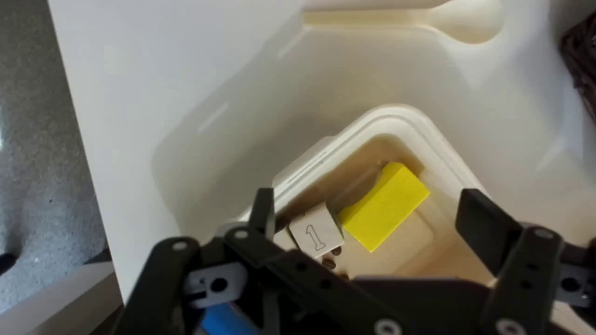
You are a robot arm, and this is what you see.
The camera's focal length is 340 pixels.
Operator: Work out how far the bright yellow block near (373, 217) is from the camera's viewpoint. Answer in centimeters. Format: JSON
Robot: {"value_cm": 23.7}
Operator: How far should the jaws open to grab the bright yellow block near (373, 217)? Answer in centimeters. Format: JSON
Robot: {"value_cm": 3.1}
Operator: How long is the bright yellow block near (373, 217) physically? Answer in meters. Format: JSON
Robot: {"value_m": 0.059}
